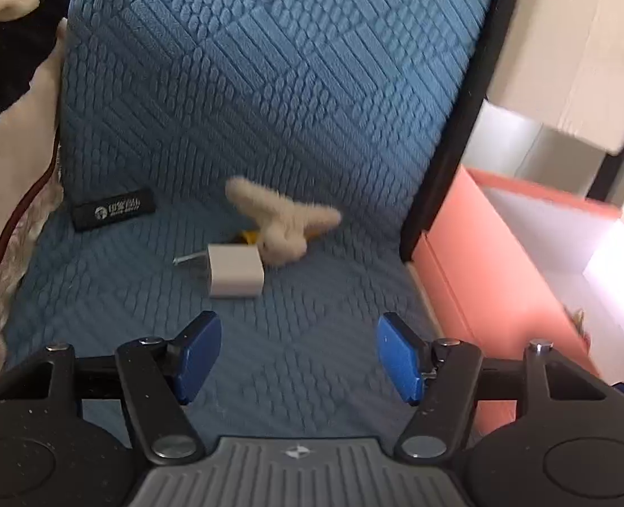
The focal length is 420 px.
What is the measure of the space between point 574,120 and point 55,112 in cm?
53.8

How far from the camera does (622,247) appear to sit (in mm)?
459

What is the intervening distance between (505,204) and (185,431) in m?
0.42

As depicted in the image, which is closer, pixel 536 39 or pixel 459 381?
pixel 459 381

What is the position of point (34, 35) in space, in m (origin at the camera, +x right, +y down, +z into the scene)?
(-0.227, -0.174, 0.257)

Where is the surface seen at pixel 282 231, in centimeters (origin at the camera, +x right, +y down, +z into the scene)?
(-2.5, -1.8, 35.7)

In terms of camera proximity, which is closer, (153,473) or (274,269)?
(153,473)

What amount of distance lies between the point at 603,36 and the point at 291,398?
1.603 feet

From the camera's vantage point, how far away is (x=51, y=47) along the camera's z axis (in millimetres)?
275

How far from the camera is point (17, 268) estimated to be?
266 mm

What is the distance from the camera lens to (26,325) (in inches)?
9.69

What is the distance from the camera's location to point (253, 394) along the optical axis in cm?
27.5

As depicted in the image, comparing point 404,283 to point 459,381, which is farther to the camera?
point 404,283

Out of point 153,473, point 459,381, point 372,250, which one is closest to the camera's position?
point 153,473

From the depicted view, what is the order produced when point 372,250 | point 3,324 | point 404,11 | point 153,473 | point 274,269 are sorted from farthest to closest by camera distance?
point 372,250 → point 274,269 → point 404,11 → point 3,324 → point 153,473

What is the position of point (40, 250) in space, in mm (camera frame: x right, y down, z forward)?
(-224, 2, 300)

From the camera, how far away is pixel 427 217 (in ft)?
1.38

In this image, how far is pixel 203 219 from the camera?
0.39 m

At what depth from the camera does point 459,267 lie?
369mm

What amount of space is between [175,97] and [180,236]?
0.406 ft

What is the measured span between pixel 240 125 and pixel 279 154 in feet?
0.15

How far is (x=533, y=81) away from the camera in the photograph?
36.5 cm

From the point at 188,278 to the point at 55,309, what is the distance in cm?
11.2
